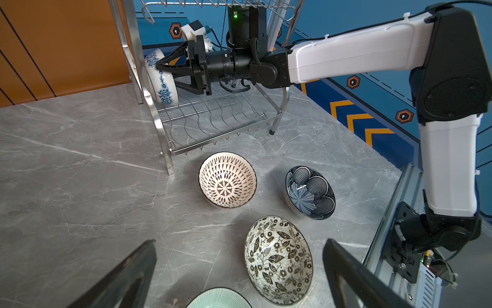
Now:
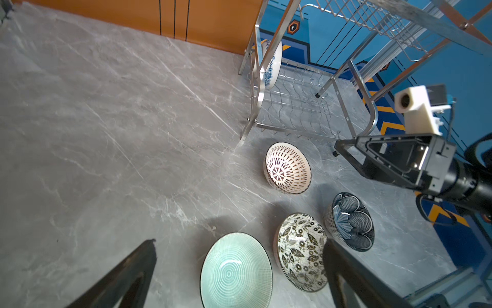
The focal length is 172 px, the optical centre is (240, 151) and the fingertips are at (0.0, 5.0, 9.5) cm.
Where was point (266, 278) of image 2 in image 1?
out of view
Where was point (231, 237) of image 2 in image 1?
[197, 301]
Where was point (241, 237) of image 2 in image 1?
[207, 296]
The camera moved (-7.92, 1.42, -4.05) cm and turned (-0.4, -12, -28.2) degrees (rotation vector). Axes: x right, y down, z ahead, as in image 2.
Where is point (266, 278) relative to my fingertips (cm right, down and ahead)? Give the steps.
Same point in image 1: out of view, so can't triangulate
Depth by eye ≈ 27.3 cm
Right of the camera ≈ 4.1 cm
Down from the camera ≈ 18.8 cm
Offset = (right, down, depth) - fingertips = (4.1, 18.8, 27.3) - (0.0, 5.0, 9.5) = (4.1, 13.8, 17.8) cm
Between the fingers? no
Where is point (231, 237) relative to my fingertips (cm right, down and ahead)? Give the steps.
Same point in image 1: (197, 301)
Lens distortion: small
Without the rotation = (197, 301) rotated by (0.4, 12, 28.2) degrees = (173, 262)
Shift in x = 173 - 231 = -58 px
Pixels from centre = 173 - 240 = -67 px
Depth = (focal length × move right - pixels from centre × move ahead) / shift = (172 × (-7.92) - (-67) × (-4.05)) / (-58) = (-1362.24 - 271.35) / (-58) = -1633.59 / (-58) = 28.2 cm
Right of the camera ≈ -1.6 cm
Down from the camera ≈ 13.1 cm
Offset = (right, down, depth) - fingertips = (-1.6, 13.1, 28.2) - (0.0, 5.0, 9.5) = (-1.6, 8.1, 18.7) cm
Between the fingers? no
